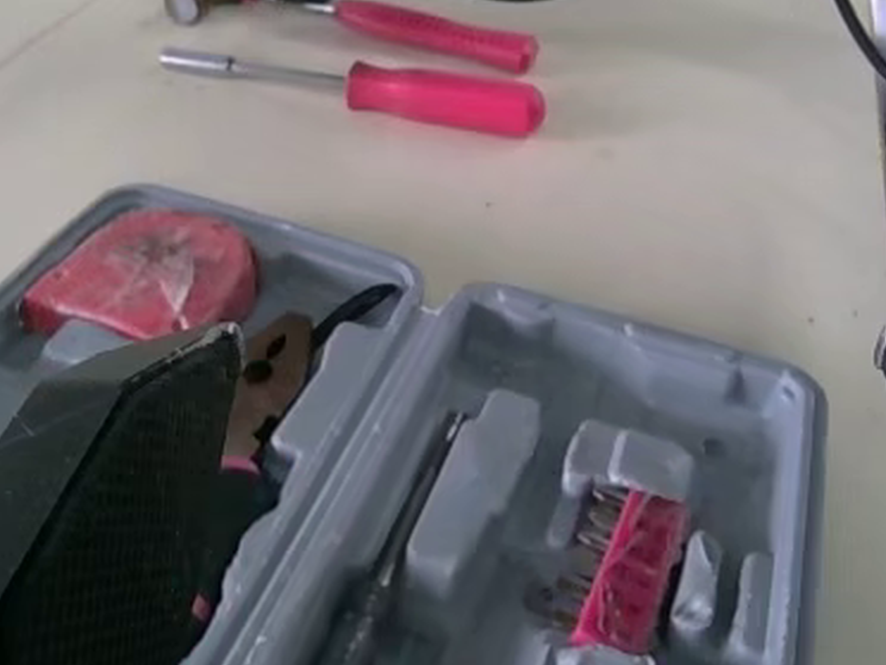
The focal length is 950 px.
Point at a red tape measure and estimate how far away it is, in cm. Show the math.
Pixel: (139, 268)
Endpoints: (15, 308), (253, 249)
Span in pixels = sqrt((253 - 15)^2 + (308 - 249)^2) = 245 px
Physical span: about 7.0 cm
Depth = focal length * physical span / span in pixels = 950 * 7.0 / 245 = 27.1 cm
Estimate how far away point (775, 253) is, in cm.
35.2
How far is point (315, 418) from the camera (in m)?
0.25
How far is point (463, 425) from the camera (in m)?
0.25
